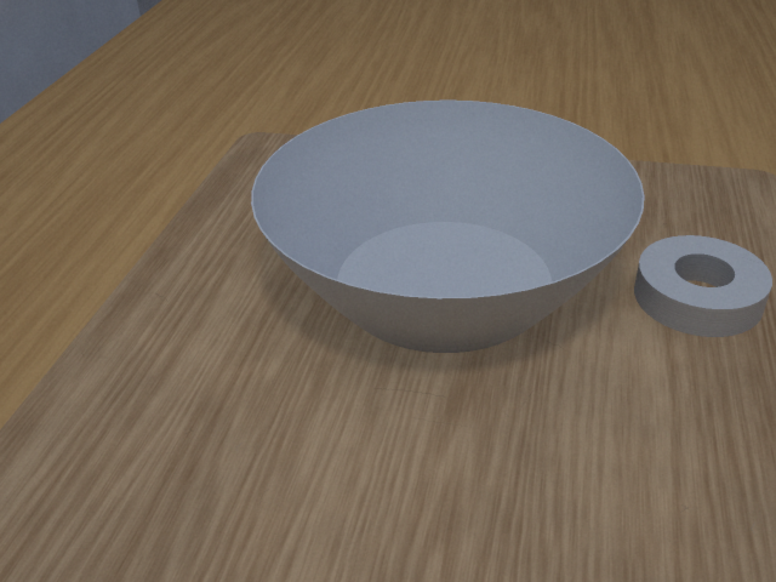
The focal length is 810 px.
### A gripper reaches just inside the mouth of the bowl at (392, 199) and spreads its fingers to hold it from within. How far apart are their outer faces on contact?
8.1 inches

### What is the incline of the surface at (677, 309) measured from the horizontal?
90 degrees

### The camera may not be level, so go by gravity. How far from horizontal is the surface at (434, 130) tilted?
62 degrees

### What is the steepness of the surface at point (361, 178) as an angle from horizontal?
57 degrees

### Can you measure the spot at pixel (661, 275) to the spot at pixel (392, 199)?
6.9 inches

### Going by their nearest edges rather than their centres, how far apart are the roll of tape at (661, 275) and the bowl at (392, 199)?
1.1 inches

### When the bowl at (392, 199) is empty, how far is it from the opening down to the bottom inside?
2.6 inches

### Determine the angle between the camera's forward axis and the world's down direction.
53 degrees

